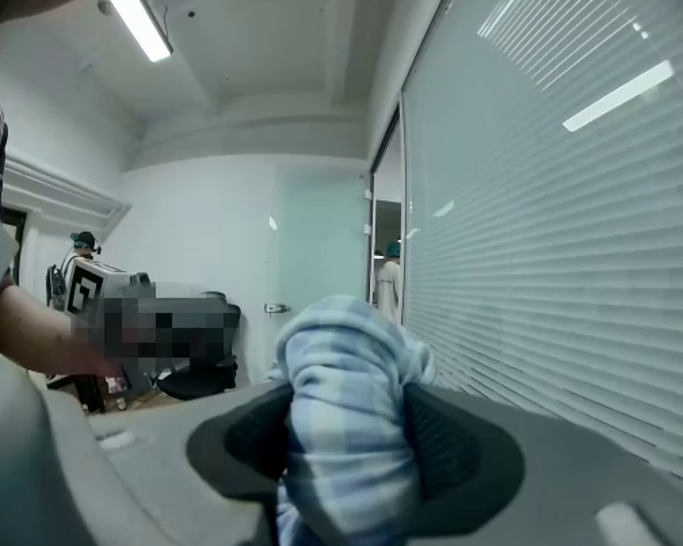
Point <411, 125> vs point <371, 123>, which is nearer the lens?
point <411, 125>

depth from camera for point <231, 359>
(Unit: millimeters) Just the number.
1438

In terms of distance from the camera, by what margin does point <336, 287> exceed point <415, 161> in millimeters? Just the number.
1019

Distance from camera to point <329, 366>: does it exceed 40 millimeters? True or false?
True

